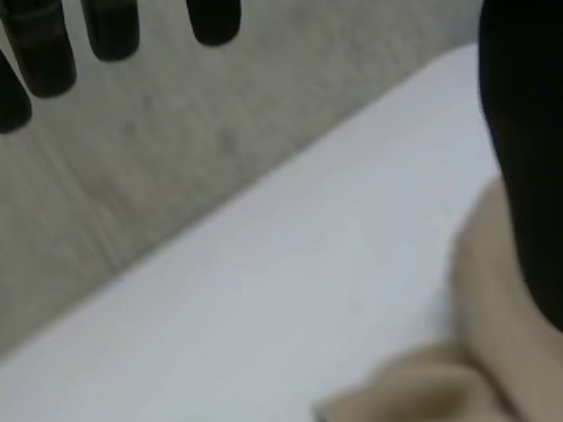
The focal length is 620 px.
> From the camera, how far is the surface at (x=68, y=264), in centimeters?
~69.9 cm
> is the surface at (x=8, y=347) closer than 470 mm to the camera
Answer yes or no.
No
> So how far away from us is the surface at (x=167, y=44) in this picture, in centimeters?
~76.9 cm
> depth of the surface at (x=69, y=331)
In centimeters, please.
~64.1 cm
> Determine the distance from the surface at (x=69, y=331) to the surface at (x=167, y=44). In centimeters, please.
~36.9 cm
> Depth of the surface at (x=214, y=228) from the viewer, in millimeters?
~752 mm
